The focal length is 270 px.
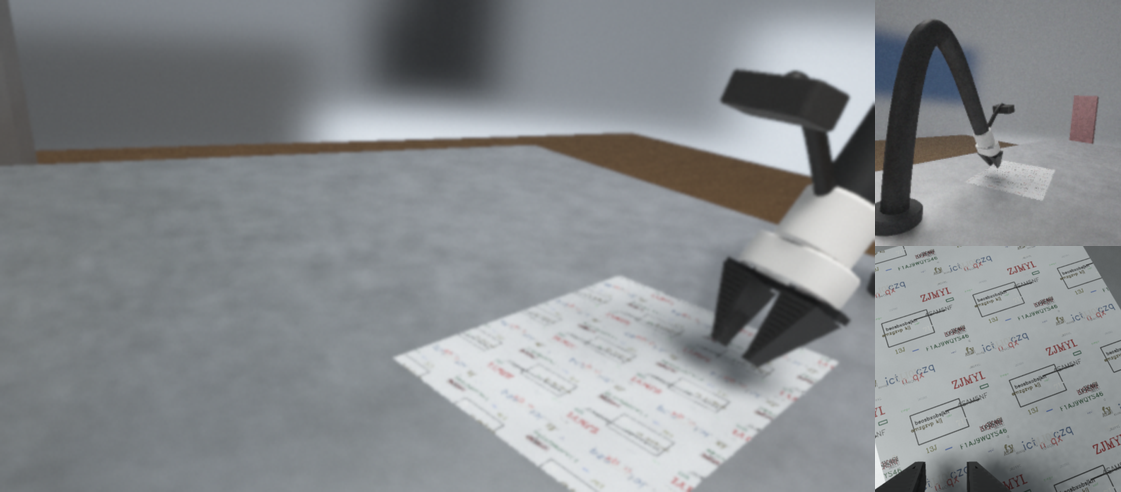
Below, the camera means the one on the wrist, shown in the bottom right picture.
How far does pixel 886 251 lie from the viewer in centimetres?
22.0

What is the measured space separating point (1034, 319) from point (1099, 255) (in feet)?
0.28

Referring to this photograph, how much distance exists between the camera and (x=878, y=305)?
20.5cm

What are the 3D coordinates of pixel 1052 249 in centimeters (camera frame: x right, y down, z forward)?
(4.6, -10.3, 24.1)

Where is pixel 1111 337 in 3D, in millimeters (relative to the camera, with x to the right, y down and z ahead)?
(87, -24, 223)

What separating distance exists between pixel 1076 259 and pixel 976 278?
8.7 centimetres

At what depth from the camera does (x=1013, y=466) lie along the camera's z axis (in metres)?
0.18

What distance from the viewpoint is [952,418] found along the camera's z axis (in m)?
0.19

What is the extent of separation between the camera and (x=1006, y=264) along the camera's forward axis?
0.758ft

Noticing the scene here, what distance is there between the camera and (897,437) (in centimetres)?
17.9

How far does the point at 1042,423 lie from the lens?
196mm

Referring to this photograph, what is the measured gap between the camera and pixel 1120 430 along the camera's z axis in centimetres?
20.2

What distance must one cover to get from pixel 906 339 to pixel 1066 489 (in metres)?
0.15

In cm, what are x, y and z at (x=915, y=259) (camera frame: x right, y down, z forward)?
(-6.9, -9.3, 22.2)

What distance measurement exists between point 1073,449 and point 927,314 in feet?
0.48

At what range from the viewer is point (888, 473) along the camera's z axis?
0.17 metres
